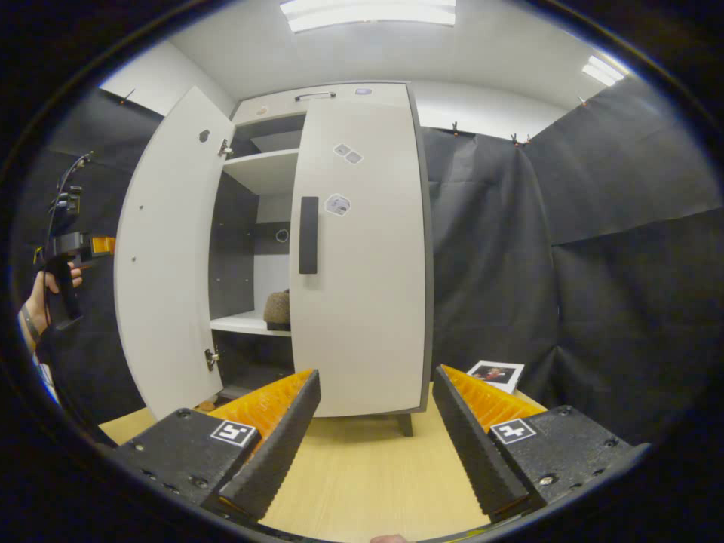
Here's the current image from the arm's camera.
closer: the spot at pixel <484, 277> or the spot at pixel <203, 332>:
the spot at pixel <203, 332>
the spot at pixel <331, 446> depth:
408 millimeters
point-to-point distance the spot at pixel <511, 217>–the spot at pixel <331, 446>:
1257 millimeters
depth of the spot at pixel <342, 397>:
416 millimeters
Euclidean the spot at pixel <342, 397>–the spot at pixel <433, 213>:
915 millimeters
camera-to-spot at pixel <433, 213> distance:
1025 millimeters
